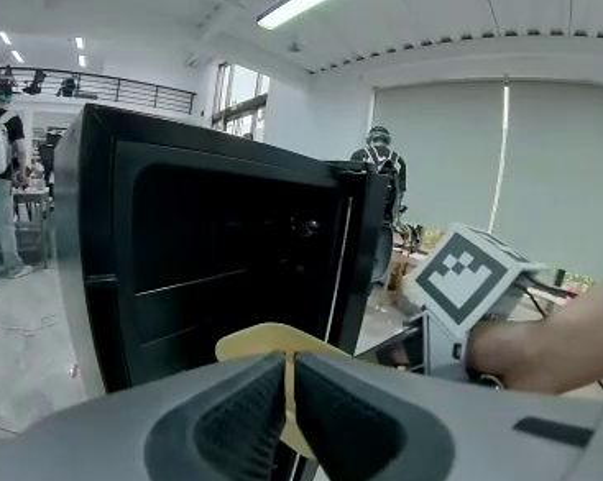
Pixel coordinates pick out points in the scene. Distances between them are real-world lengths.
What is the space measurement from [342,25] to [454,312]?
3.27m

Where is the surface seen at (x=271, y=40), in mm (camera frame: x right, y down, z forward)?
(-347, -2641, 2703)

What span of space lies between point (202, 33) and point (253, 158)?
335.5cm

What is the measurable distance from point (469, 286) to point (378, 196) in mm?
263

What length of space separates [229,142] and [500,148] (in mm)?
3156

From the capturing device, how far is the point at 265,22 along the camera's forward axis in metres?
1.84

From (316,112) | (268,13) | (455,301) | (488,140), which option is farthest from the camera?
(316,112)

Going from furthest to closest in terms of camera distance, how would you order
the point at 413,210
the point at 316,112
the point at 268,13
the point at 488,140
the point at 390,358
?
1. the point at 316,112
2. the point at 413,210
3. the point at 488,140
4. the point at 268,13
5. the point at 390,358

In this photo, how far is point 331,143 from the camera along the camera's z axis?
11.959 feet

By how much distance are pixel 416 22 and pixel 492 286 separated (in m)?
3.13

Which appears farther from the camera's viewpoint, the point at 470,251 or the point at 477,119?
the point at 477,119

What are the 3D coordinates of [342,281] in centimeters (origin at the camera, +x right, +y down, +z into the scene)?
(7.1, 7.1, 42.6)

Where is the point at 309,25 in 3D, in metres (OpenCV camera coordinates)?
(0.139, -2.491, 2.327)

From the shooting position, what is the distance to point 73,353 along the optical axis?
0.99 meters

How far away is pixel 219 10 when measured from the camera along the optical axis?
1.99 m

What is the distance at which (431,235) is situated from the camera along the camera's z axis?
291.3 cm

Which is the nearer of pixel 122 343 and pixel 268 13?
pixel 122 343

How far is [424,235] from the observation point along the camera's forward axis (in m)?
2.99

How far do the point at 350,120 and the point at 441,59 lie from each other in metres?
1.45

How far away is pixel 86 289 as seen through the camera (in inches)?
4.93

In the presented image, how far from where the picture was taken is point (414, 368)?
0.617 ft

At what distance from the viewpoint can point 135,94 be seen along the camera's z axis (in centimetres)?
531.4

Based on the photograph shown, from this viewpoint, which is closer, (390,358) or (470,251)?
(470,251)
